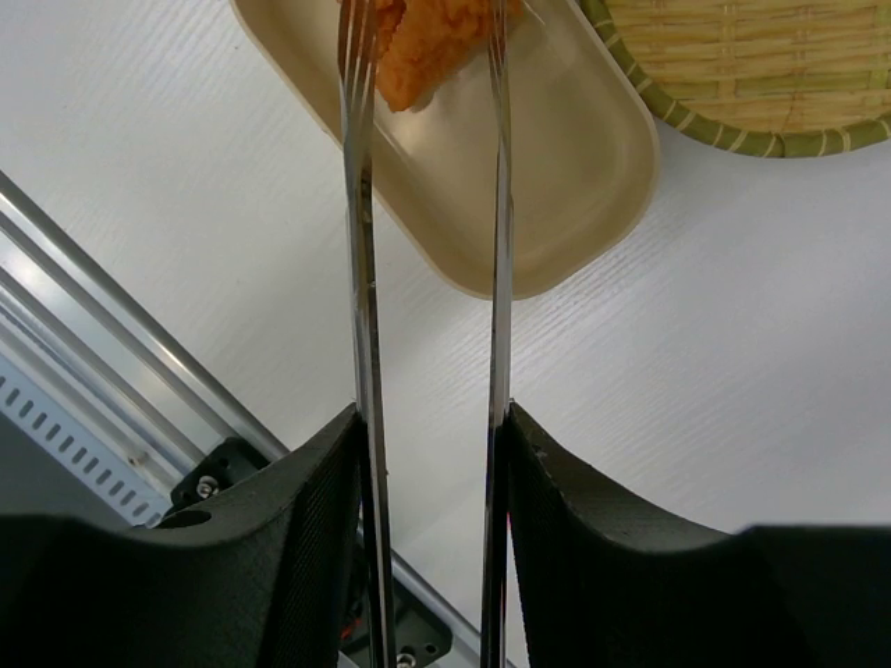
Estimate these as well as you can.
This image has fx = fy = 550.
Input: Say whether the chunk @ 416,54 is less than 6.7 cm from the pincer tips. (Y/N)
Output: N
